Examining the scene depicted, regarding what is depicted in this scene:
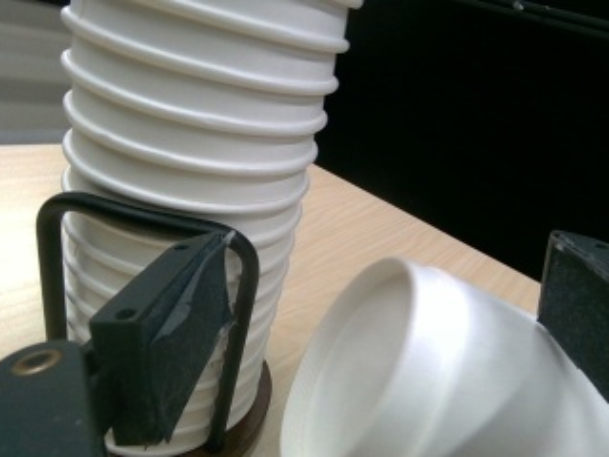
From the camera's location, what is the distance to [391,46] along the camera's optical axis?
120.4 cm

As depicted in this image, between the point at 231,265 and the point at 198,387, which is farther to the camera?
the point at 198,387

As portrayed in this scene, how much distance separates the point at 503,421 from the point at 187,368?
0.064m

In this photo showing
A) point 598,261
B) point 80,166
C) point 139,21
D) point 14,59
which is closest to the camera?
point 598,261

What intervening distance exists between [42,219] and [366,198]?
0.459 metres

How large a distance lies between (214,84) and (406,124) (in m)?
1.180

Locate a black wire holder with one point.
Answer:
(50,258)

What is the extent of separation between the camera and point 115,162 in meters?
0.127

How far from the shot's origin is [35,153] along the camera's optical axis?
437 millimetres

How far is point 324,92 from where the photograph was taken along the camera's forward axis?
13.6 cm

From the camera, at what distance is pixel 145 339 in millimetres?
66

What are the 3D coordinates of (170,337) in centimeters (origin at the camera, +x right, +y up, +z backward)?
(-2.2, -1.8, -7.2)

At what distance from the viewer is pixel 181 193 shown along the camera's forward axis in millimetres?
128

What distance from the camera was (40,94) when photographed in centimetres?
147.7

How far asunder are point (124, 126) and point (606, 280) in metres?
0.124

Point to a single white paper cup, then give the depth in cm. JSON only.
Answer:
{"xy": [434, 381], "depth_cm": 7.7}

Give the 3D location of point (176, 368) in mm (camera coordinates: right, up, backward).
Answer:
(-22, -25, -75)

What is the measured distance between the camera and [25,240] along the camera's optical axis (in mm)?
311

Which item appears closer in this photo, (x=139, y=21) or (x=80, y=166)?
(x=139, y=21)
